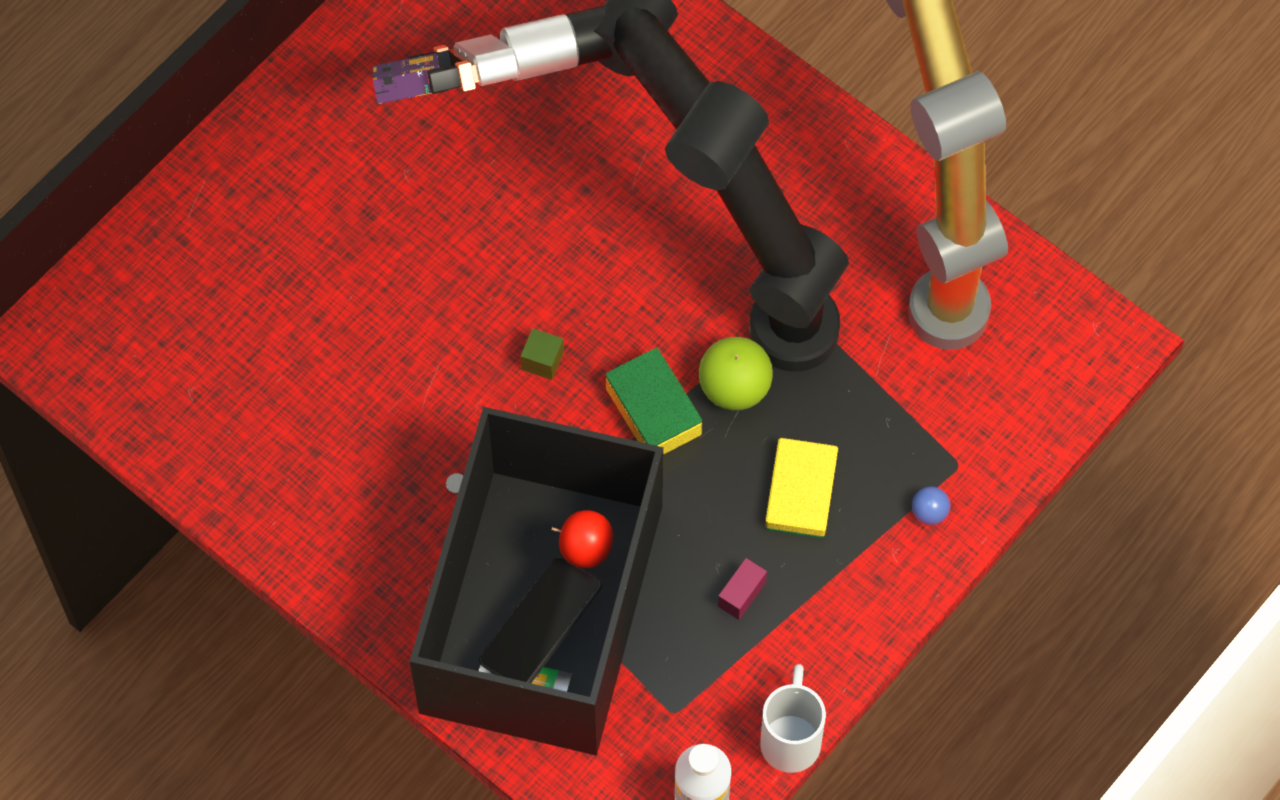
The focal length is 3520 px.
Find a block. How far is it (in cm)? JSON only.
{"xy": [742, 589], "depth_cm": 386.1}
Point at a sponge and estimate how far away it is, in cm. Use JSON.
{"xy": [801, 488], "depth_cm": 391.8}
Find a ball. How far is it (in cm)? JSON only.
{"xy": [931, 505], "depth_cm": 389.4}
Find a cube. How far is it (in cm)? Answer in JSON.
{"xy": [542, 354], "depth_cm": 397.3}
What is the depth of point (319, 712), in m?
4.809
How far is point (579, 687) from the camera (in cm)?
384.9
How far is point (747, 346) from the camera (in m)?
3.939
